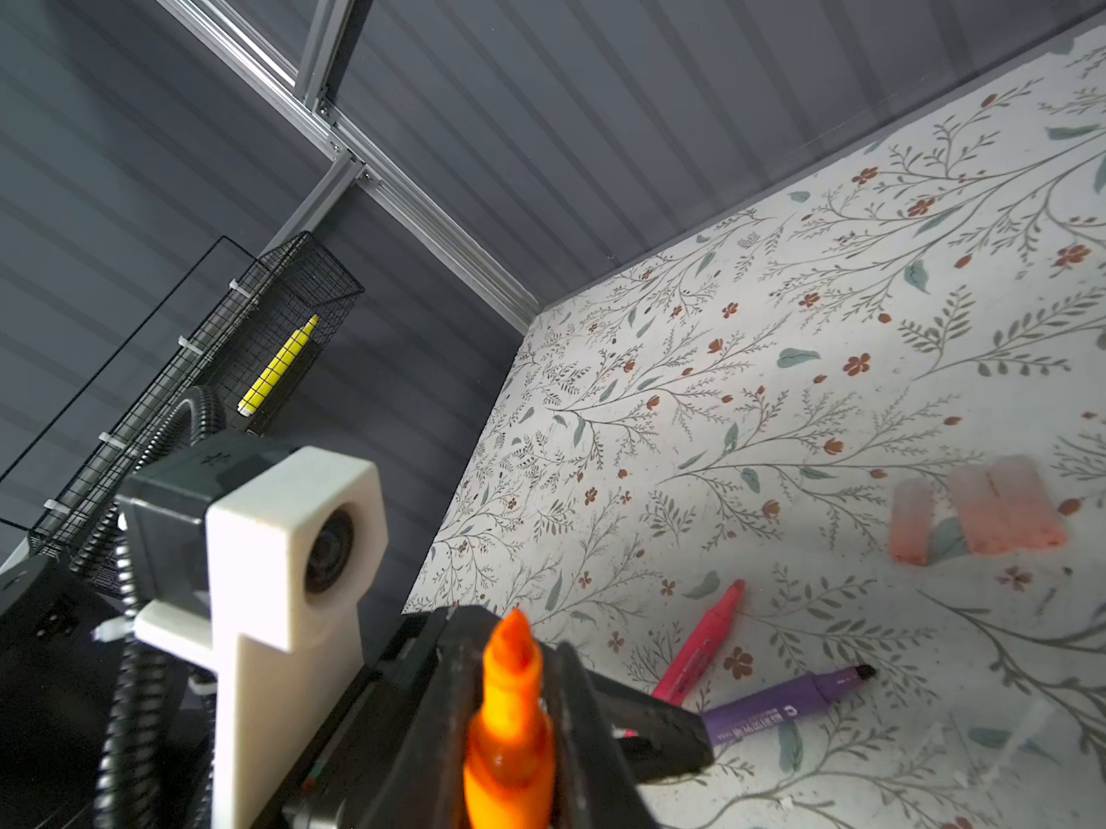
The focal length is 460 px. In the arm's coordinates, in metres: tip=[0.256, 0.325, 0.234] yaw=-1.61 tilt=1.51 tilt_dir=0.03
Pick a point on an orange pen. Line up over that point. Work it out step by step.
Orange pen: at (511, 723)
Going straight down, the gripper lands at: (700, 777)
Gap right in the picture ≈ 0.015 m (measured in the arm's xy plane; from this camera angle, the point appears left of the landing spot)
Gap up in the picture ≈ -0.018 m (measured in the arm's xy plane; from this camera angle, the point appears above the landing spot)
Picture right, in the arm's axes = (cos(yaw), sin(yaw)) = (cos(-1.61), sin(-1.61)) = (-0.039, -0.999)
Picture up, in the arm's axes = (-sin(yaw), cos(yaw)) = (0.999, -0.039)
Move = gap right * picture right + gap up * picture up = 0.015 * (-0.039, -0.999) + (-0.018) * (0.999, -0.039) = (-0.019, -0.014) m
New position = tip + move = (0.256, 0.325) + (-0.019, -0.014) = (0.237, 0.311) m
Length of the move = sqrt((-0.019)^2 + (-0.014)^2) = 0.024 m
Lined up before moving (within 0.02 m)? 0.024 >= 0.02, so no
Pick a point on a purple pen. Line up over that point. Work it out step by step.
Purple pen: at (787, 699)
Going straight down, the gripper lands at: (700, 777)
Gap right in the picture ≈ -0.012 m (measured in the arm's xy plane; from this camera angle, the point appears right of the landing spot)
Gap up in the picture ≈ 0.071 m
Picture right, in the arm's axes = (cos(yaw), sin(yaw)) = (cos(-1.61), sin(-1.61)) = (-0.039, -0.999)
Picture up, in the arm's axes = (-sin(yaw), cos(yaw)) = (0.999, -0.039)
Move = gap right * picture right + gap up * picture up = -0.012 * (-0.039, -0.999) + 0.071 * (0.999, -0.039) = (0.071, 0.009) m
New position = tip + move = (0.256, 0.325) + (0.071, 0.009) = (0.327, 0.334) m
Length of the move = sqrt(0.071^2 + 0.009^2) = 0.072 m
Lined up before moving (within 0.02 m)? 0.072 >= 0.02, so no
